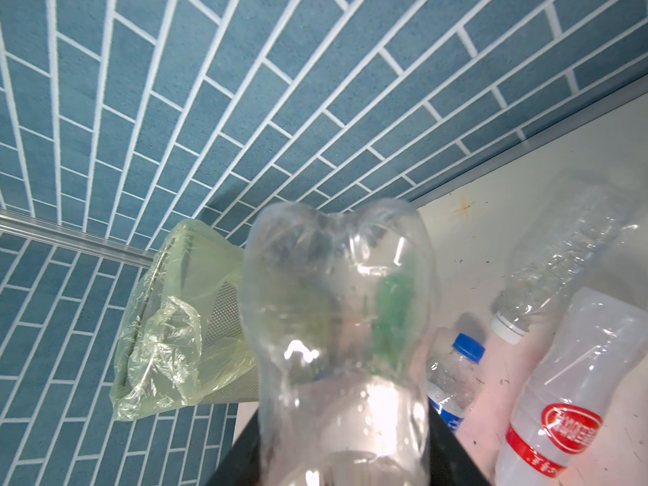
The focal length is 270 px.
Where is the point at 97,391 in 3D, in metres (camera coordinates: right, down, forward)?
(-0.489, 0.302, 0.616)

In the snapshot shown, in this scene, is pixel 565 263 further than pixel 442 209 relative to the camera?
No

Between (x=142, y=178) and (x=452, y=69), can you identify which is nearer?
(x=452, y=69)

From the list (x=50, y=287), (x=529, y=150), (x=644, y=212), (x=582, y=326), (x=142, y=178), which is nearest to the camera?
(x=582, y=326)

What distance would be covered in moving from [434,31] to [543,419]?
13.32 inches

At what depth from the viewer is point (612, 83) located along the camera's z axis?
0.292 metres

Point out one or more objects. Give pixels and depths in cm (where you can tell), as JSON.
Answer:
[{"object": "bin", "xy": [182, 319], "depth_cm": 30.0}, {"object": "clear plastic bottle", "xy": [337, 328]}]

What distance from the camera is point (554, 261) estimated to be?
278 millimetres

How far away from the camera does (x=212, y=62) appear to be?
0.313 metres

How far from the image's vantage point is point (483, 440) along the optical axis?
0.273 metres

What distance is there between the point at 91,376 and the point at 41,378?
7.5cm

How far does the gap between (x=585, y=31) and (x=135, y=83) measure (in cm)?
47.9

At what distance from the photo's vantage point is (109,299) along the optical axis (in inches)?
27.02

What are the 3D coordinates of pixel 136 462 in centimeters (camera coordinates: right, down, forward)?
(-41.0, 45.2, 61.1)

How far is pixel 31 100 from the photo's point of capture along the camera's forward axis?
1.232 feet

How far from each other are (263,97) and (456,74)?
0.730ft

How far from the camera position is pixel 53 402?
1.872 feet

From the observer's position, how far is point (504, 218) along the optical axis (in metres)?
0.333
